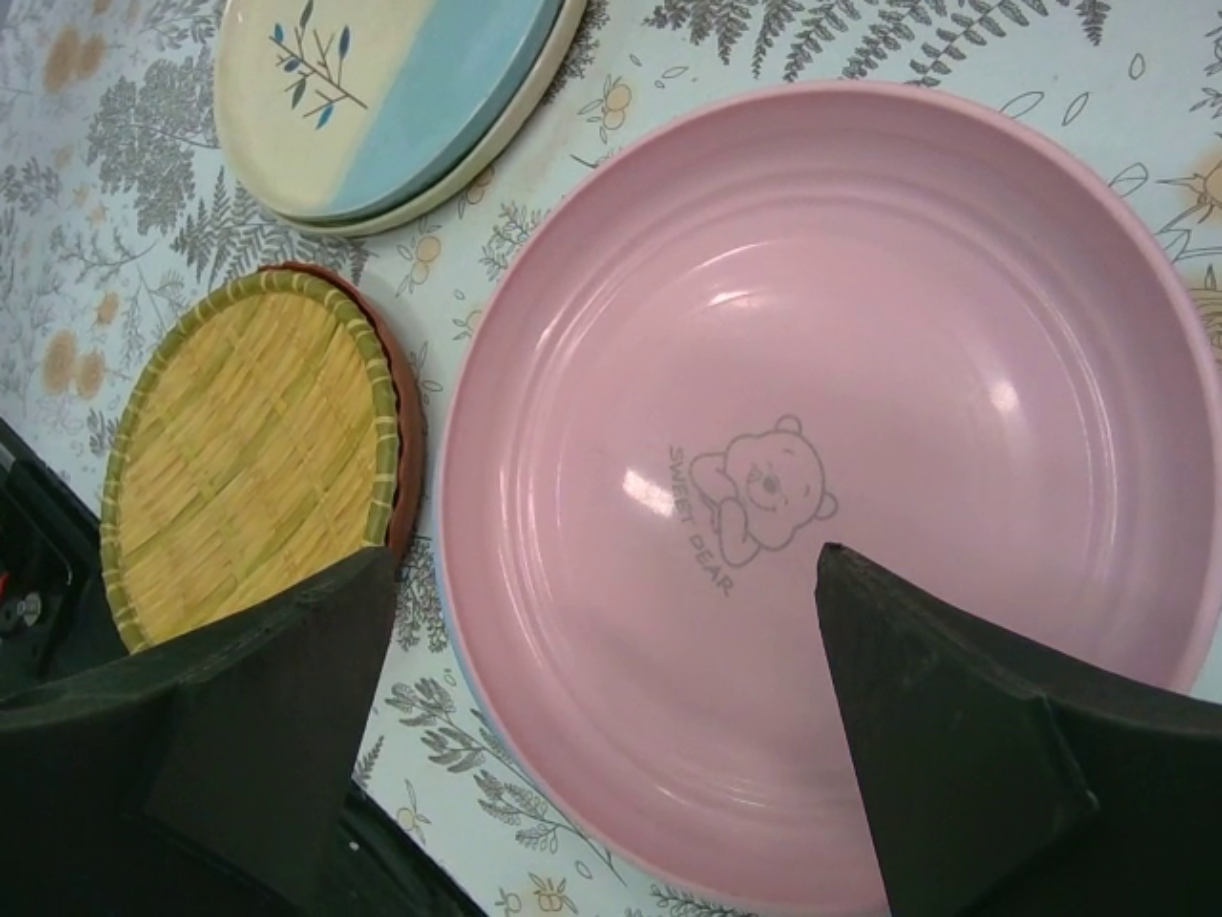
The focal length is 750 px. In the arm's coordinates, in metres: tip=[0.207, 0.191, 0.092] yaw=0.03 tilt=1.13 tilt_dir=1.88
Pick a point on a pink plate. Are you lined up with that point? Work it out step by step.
Pink plate: pixel (846, 314)
Going straight down, the gripper lands at: (728, 574)
Gap right in the picture ≈ 0.036 m
Gap up in the picture ≈ 0.067 m
Picture right, in the arm's axes = (cos(yaw), sin(yaw)) = (cos(0.03), sin(0.03)) = (1.000, 0.030)
Picture up, in the arm's axes = (-sin(yaw), cos(yaw)) = (-0.030, 1.000)
Move = gap right * picture right + gap up * picture up = 0.036 * (1.000, 0.030) + 0.067 * (-0.030, 1.000) = (0.034, 0.068) m
Target = tip + move = (0.207, 0.191) + (0.034, 0.068) = (0.241, 0.259) m
Distance to move = sqrt(0.034^2 + 0.068^2) = 0.076 m
Lined up (within 0.02 m)? 0.076 >= 0.02, so no
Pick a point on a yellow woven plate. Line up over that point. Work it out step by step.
Yellow woven plate: pixel (252, 467)
Going straight down, the gripper lands at: (728, 574)
Gap right in the picture ≈ -0.215 m
Gap up in the picture ≈ 0.048 m
Picture right, in the arm's axes = (cos(yaw), sin(yaw)) = (cos(0.03), sin(0.03)) = (1.000, 0.030)
Picture up, in the arm's axes = (-sin(yaw), cos(yaw)) = (-0.030, 1.000)
Move = gap right * picture right + gap up * picture up = -0.215 * (1.000, 0.030) + 0.048 * (-0.030, 1.000) = (-0.216, 0.042) m
Target = tip + move = (0.207, 0.191) + (-0.216, 0.042) = (-0.009, 0.233) m
Distance to move = sqrt((-0.216)^2 + 0.042^2) = 0.220 m
Lined up already (within 0.02 m)? 0.220 >= 0.02, so no
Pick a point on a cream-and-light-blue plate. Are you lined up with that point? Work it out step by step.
Cream-and-light-blue plate: pixel (350, 104)
Going straight down, the gripper lands at: (728, 574)
Gap right in the picture ≈ -0.157 m
Gap up in the picture ≈ 0.195 m
Picture right, in the arm's axes = (cos(yaw), sin(yaw)) = (cos(0.03), sin(0.03)) = (1.000, 0.030)
Picture up, in the arm's axes = (-sin(yaw), cos(yaw)) = (-0.030, 1.000)
Move = gap right * picture right + gap up * picture up = -0.157 * (1.000, 0.030) + 0.195 * (-0.030, 1.000) = (-0.163, 0.190) m
Target = tip + move = (0.207, 0.191) + (-0.163, 0.190) = (0.044, 0.381) m
Distance to move = sqrt((-0.163)^2 + 0.190^2) = 0.250 m
Lined up (within 0.02 m)? 0.250 >= 0.02, so no
